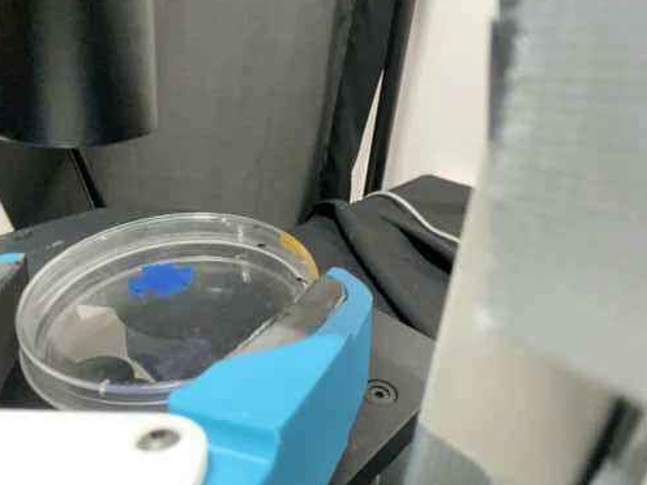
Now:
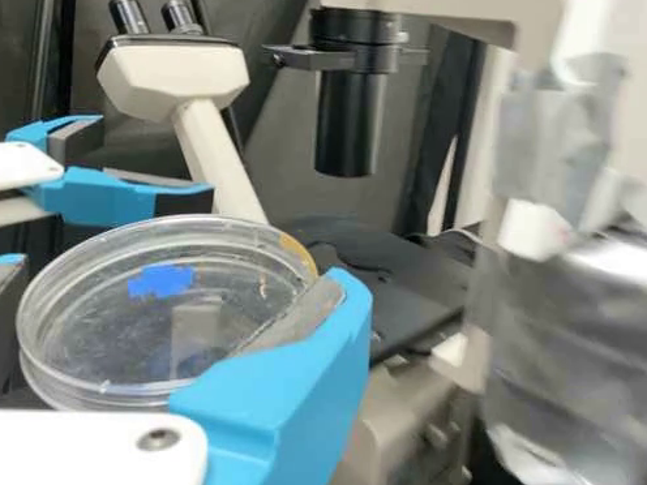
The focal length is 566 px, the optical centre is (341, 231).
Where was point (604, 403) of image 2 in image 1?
out of view
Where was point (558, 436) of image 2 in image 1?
out of view
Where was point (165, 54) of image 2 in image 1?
out of view
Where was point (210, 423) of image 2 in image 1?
on the gripper
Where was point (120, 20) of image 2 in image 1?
out of view
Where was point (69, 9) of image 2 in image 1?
out of view
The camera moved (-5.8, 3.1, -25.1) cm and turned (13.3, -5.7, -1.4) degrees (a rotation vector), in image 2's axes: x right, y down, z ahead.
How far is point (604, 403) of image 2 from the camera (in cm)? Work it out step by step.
In image 1: out of view, so can't triangulate
Depth by eye ≈ 27.2 cm
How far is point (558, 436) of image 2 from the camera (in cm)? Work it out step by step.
In image 1: out of view, so can't triangulate
Depth by eye ≈ 29.1 cm
